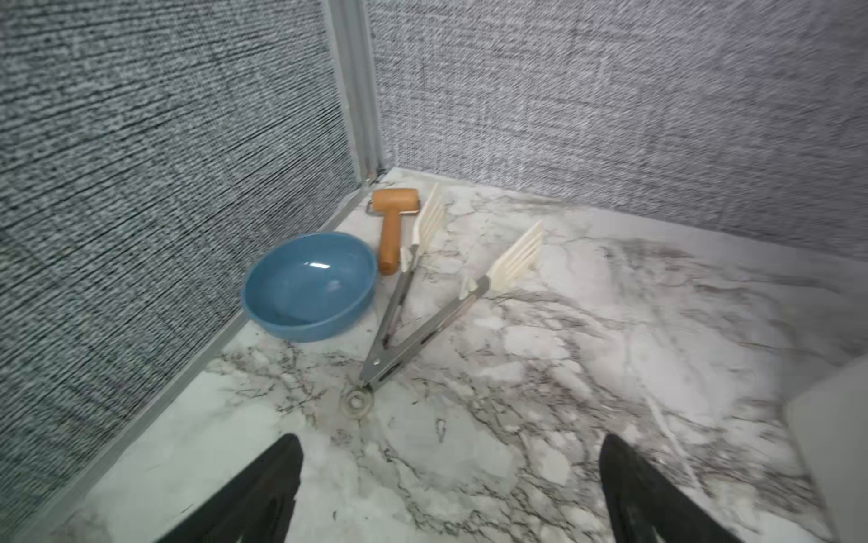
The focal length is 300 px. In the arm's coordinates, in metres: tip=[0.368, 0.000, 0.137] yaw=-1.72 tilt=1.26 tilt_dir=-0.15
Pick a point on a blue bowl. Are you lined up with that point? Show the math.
Blue bowl: pixel (308, 285)
Spot straight below the gripper: (439, 522)
Offset right in the picture: about -0.133 m
Offset up in the picture: about 0.175 m
Picture right, in the arm's axes = (cos(yaw), sin(yaw)) = (cos(-1.72), sin(-1.72)) = (-0.149, -0.989)
Picture up, in the arm's axes = (-sin(yaw), cos(yaw)) = (0.989, -0.149)
Move = offset right * picture right + offset up * picture up = -0.133 * (-0.149, -0.989) + 0.175 * (0.989, -0.149) = (0.193, 0.105) m
Goal = tip + move = (0.368, 0.000) + (0.193, 0.105) = (0.561, 0.105) m
Distance to move = sqrt(0.193^2 + 0.105^2) = 0.220 m
Lined up (within 0.02 m)? 0.220 >= 0.02, so no
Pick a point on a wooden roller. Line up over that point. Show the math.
Wooden roller: pixel (393, 202)
Spot straight below the gripper: (439, 522)
Offset right in the picture: about -0.062 m
Offset up in the picture: about 0.304 m
Picture right, in the arm's axes = (cos(yaw), sin(yaw)) = (cos(-1.72), sin(-1.72)) = (-0.149, -0.989)
Picture up, in the arm's axes = (-sin(yaw), cos(yaw)) = (0.989, -0.149)
Move = offset right * picture right + offset up * picture up = -0.062 * (-0.149, -0.989) + 0.304 * (0.989, -0.149) = (0.310, 0.016) m
Goal = tip + move = (0.368, 0.000) + (0.310, 0.016) = (0.678, 0.016) m
Distance to move = sqrt(0.310^2 + 0.016^2) = 0.310 m
Already lined up (within 0.02 m)? 0.310 >= 0.02, so no
